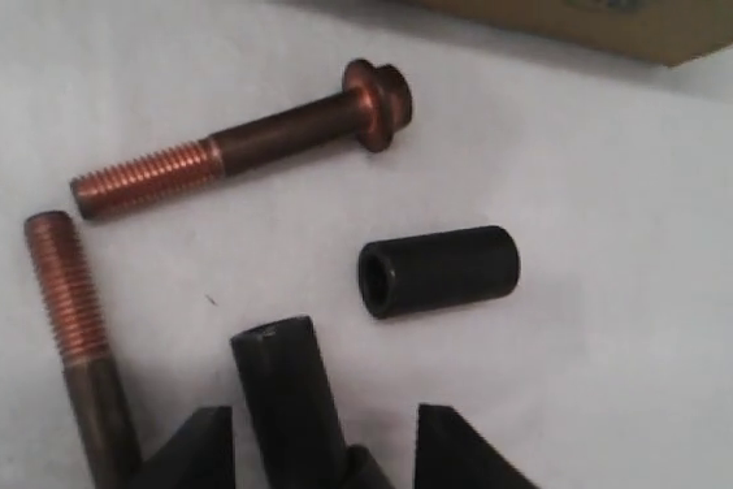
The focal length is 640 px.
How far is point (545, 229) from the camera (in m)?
0.181
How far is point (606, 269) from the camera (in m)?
0.188
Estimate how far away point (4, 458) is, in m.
0.130
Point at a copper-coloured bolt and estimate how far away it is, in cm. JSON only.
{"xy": [373, 104], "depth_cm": 14.8}
